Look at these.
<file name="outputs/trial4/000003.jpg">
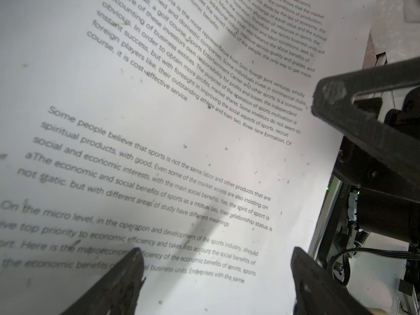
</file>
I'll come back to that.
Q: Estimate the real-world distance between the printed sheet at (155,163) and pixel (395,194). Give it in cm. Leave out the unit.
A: 15.4
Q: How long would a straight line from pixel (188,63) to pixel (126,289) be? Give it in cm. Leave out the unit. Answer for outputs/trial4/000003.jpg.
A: 11.5
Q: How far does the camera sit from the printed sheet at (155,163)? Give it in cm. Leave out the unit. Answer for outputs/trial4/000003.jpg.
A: 10.0
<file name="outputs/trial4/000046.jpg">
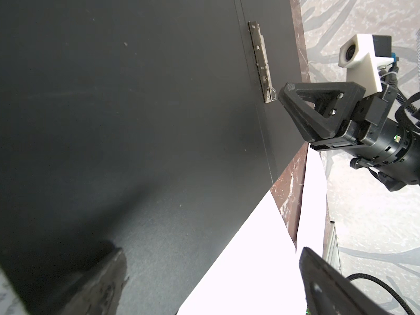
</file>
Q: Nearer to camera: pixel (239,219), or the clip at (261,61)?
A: pixel (239,219)
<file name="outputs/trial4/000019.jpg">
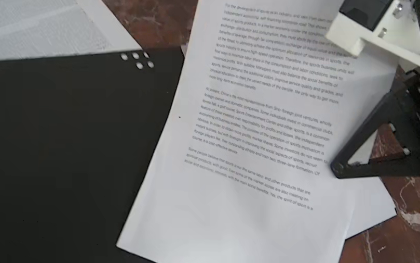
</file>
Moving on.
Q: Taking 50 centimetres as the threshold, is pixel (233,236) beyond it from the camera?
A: No
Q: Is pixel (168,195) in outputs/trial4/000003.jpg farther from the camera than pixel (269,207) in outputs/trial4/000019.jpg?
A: No
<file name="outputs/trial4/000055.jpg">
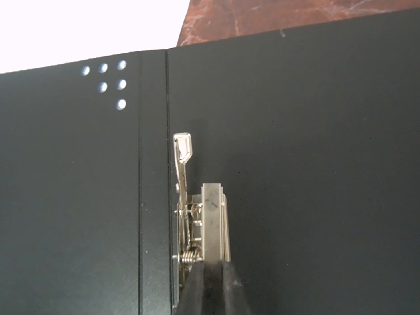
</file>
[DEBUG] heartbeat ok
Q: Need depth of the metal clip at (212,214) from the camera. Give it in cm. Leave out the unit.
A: 9.8
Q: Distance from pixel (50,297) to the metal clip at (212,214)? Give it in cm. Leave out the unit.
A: 11.9
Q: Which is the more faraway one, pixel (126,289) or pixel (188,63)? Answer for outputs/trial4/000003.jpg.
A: pixel (188,63)
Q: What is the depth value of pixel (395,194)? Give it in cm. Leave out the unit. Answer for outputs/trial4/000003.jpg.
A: 11.2
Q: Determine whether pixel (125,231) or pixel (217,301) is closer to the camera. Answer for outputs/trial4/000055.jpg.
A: pixel (217,301)
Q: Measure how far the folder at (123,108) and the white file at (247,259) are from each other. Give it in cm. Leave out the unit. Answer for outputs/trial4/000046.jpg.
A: 18.1
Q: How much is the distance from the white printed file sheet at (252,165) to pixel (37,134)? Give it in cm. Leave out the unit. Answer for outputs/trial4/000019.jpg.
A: 21.9
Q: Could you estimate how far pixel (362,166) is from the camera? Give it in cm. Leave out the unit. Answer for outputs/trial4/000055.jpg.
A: 11.4
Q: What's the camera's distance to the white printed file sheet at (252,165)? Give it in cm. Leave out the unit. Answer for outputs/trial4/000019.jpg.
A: 34.5
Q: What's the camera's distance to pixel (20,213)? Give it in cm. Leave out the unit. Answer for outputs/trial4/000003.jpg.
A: 7.2
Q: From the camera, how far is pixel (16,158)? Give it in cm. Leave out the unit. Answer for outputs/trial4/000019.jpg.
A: 34.2
